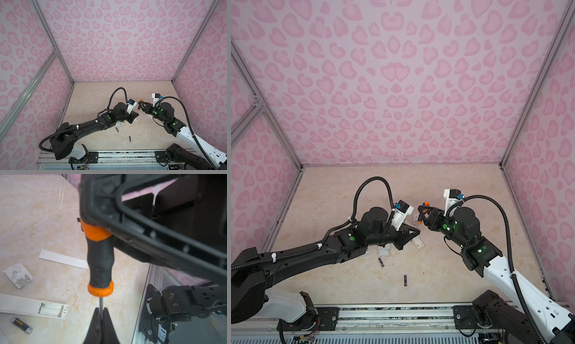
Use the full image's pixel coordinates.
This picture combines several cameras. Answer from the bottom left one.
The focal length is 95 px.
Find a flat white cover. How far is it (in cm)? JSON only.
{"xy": [18, 275], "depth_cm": 22.6}
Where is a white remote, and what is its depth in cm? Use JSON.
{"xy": [12, 303], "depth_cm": 18.8}
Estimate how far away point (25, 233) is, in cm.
29.5
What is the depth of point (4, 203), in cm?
31.1
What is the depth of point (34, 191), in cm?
39.9
